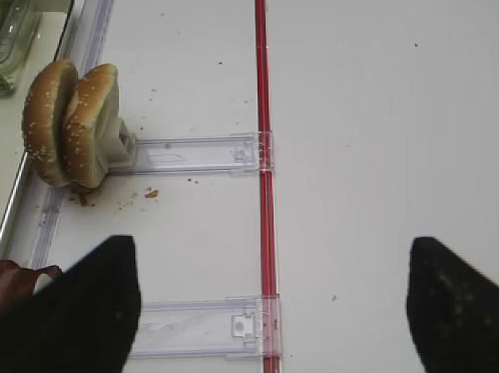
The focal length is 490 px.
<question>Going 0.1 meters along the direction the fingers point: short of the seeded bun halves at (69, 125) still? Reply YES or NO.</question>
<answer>YES.</answer>
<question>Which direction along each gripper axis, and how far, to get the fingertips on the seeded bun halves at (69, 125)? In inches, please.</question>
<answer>In the end effector's frame, the offset from the fingertips to the seeded bun halves at (69, 125) is 5.3 inches to the left, 1.5 inches down and 8.2 inches forward.</answer>
